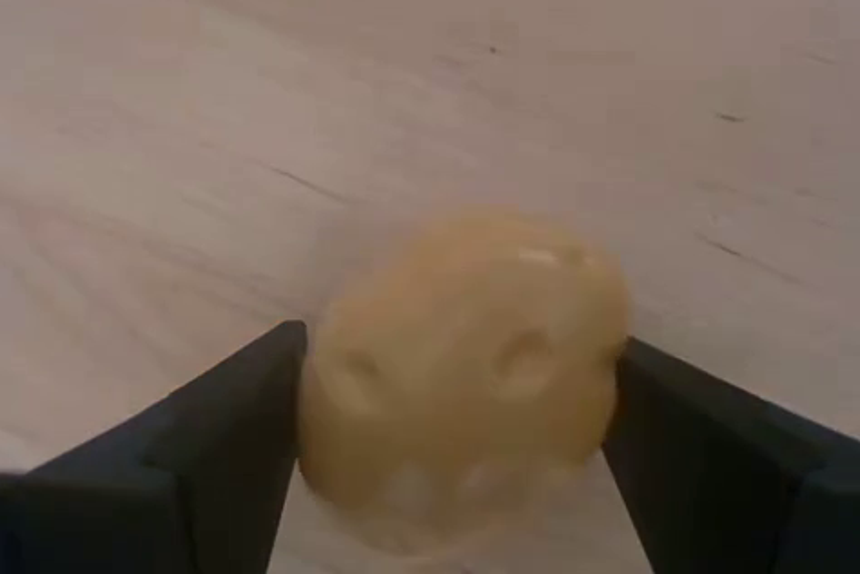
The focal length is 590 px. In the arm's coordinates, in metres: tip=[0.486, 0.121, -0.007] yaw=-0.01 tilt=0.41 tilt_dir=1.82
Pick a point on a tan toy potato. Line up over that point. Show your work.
Tan toy potato: pixel (461, 366)
Where the gripper would land: (459, 346)
Offset right in the image ≈ 0.001 m
Offset up in the image ≈ 0.001 m
Image right, in the arm's axes = (cos(yaw), sin(yaw)) = (cos(-0.01), sin(-0.01)) = (1.000, -0.010)
Image up, in the arm's axes = (-sin(yaw), cos(yaw)) = (0.010, 1.000)
Move = offset right · image right + offset up · image up = 0.001 · (1.000, -0.010) + 0.001 · (0.010, 1.000) = (0.001, 0.001) m
New position = tip + move = (0.486, 0.121) + (0.001, 0.001) = (0.487, 0.122) m
Length of the move = √(0.001² + 0.001²) = 0.001 m
Lined up to begin with (within 0.02 m)? 0.001 < 0.02, so yes
